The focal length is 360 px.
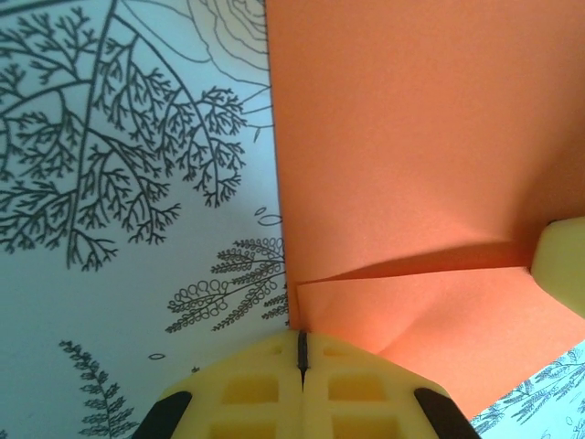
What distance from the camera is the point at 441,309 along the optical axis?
4.37 inches

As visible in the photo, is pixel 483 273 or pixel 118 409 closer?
pixel 118 409

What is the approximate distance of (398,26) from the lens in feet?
0.251

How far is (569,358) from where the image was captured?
0.177 metres

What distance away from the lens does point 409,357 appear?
0.114 metres

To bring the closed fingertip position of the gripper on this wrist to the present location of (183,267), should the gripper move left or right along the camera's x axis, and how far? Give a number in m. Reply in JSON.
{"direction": "left", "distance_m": 0.026}

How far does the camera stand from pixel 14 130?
56mm

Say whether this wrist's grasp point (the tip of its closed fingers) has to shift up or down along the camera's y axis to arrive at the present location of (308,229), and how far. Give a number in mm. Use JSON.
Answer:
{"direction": "up", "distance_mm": 32}

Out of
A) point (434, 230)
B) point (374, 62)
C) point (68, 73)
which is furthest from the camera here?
point (434, 230)

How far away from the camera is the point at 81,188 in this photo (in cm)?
6.3

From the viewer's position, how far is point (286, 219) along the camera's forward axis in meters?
0.082

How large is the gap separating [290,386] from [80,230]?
48 millimetres

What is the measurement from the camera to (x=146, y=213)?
0.069m

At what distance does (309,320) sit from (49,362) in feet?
0.187

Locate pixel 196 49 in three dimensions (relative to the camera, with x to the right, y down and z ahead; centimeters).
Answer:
(-1.8, -3.1, 6.4)

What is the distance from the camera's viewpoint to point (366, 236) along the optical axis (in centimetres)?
9.1

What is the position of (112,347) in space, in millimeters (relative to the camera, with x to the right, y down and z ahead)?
(-38, 27, 74)

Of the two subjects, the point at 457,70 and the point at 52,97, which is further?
the point at 457,70

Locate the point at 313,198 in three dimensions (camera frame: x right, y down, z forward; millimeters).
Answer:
(4, -5, 82)

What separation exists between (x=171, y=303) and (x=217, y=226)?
0.76 inches

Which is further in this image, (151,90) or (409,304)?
(409,304)

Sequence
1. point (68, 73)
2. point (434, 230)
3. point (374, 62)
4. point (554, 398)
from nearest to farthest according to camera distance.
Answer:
1. point (68, 73)
2. point (374, 62)
3. point (434, 230)
4. point (554, 398)

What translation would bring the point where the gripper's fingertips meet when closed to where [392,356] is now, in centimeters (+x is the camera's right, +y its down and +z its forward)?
(2.9, 0.8, 1.7)

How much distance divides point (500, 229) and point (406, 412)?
0.240 feet

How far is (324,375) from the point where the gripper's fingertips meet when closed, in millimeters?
25

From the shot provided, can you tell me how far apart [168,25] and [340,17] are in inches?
1.33
